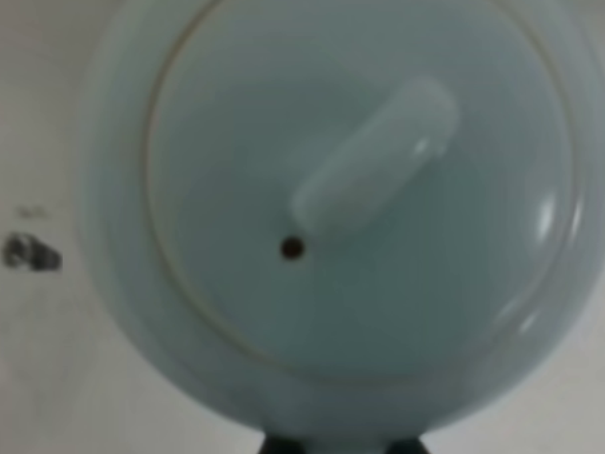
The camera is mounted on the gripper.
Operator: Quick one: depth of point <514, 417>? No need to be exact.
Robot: 7 in
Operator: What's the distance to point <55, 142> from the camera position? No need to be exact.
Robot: 6 in
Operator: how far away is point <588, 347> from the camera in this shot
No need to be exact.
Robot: 7 in
